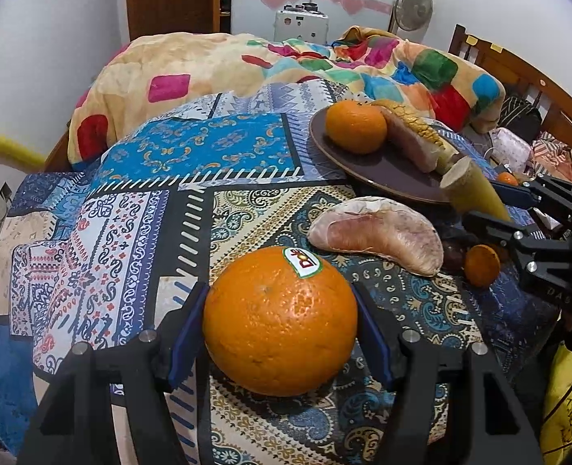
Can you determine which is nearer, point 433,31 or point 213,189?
point 213,189

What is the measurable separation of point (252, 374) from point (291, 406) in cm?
4.8

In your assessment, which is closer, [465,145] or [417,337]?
[417,337]

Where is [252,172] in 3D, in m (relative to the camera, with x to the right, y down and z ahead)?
(-0.030, -0.052, 0.215)

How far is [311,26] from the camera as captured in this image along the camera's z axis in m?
1.230

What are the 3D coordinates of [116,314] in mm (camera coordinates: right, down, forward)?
(-104, 52, 123)

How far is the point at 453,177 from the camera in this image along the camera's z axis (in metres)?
0.145

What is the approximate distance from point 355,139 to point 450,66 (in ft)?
2.142

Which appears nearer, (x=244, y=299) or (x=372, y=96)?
(x=244, y=299)

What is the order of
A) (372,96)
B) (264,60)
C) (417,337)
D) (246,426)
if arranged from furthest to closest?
(264,60)
(372,96)
(246,426)
(417,337)

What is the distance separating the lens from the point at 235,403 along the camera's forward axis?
0.102 metres

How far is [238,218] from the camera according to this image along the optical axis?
183mm

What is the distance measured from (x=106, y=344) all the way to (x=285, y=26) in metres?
1.807

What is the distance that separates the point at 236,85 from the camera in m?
0.439

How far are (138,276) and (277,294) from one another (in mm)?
111

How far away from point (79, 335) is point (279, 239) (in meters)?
0.154

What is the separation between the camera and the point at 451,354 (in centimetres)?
6.6

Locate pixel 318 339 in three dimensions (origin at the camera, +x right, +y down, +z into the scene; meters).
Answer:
(0.011, 0.036, 0.079)

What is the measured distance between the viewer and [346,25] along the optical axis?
4.886 feet

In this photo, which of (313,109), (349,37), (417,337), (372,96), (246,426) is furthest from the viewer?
(349,37)

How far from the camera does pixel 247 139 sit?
250 millimetres

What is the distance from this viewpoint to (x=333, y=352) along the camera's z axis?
0.266 feet

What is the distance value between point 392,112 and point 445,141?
0.222ft
